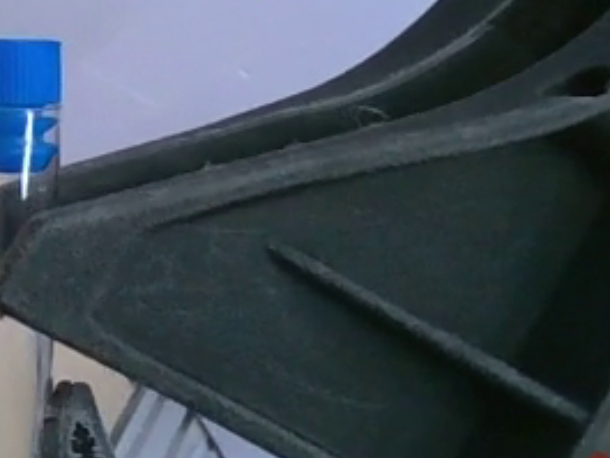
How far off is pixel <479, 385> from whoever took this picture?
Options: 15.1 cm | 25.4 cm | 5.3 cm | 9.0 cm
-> 15.1 cm
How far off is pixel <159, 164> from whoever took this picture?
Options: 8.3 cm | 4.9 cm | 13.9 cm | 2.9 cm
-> 13.9 cm
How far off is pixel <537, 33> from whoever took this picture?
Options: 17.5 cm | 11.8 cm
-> 17.5 cm
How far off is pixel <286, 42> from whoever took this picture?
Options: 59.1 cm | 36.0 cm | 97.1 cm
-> 59.1 cm
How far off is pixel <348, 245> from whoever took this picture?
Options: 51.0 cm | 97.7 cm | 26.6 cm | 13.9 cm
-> 13.9 cm
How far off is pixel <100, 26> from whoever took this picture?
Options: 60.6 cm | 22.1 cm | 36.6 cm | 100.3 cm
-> 60.6 cm
